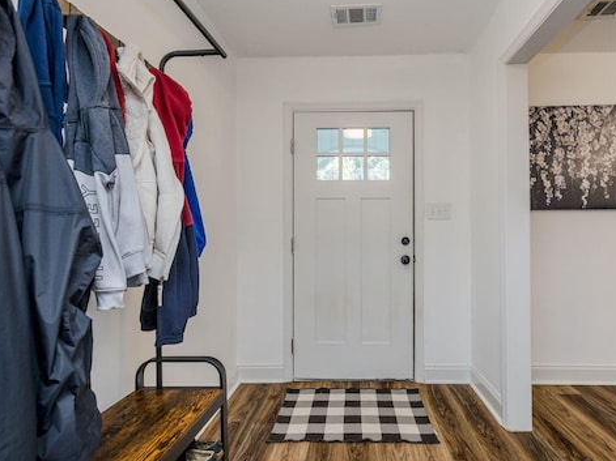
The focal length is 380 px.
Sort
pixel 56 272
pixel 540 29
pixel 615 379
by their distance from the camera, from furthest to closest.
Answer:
pixel 615 379 > pixel 540 29 > pixel 56 272

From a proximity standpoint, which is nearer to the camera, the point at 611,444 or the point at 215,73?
the point at 611,444

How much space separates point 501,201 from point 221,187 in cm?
181

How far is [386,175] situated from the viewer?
113 inches

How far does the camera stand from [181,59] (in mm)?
2145

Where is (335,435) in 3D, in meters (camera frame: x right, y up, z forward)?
(0.16, -1.14, 2.08)

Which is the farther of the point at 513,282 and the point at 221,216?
the point at 221,216

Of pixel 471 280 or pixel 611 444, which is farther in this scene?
pixel 471 280

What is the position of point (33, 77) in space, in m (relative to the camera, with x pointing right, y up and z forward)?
(-0.55, 0.31, 0.85)

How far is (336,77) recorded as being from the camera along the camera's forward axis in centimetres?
295

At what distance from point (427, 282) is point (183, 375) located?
1747mm

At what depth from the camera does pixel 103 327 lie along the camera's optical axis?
1.47 m

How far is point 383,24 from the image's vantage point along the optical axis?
8.11ft

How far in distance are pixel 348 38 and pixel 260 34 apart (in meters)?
0.60

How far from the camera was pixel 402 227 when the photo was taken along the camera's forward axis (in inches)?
112

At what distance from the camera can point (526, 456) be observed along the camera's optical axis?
1.78 metres

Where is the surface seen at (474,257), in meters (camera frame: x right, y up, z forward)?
(1.23, -0.20, 2.69)

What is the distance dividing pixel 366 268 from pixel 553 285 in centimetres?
140

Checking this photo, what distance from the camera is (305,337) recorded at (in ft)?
9.68

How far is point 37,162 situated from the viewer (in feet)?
2.67

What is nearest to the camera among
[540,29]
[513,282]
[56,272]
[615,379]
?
[56,272]

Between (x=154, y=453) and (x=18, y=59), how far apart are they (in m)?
0.98

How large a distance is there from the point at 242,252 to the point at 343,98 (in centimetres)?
142
